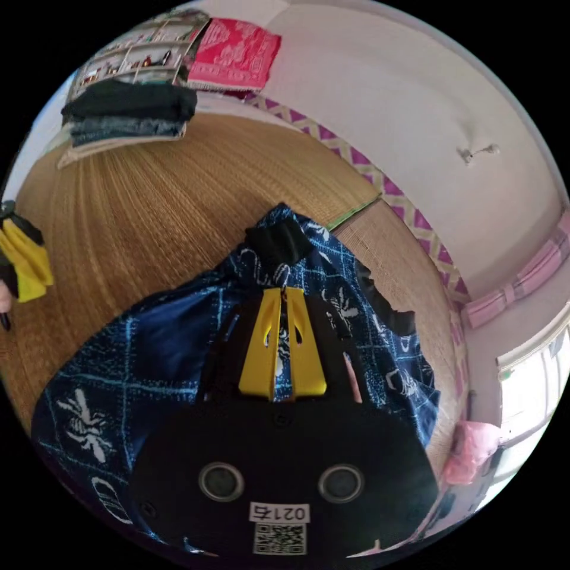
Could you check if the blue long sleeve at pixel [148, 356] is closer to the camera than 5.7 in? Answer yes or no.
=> No
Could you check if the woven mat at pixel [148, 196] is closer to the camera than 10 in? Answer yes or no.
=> No
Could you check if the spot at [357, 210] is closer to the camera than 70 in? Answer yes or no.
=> Yes
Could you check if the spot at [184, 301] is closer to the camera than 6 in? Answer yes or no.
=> No
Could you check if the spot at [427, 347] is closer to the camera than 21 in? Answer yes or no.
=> No
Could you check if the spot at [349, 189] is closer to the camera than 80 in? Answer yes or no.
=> Yes
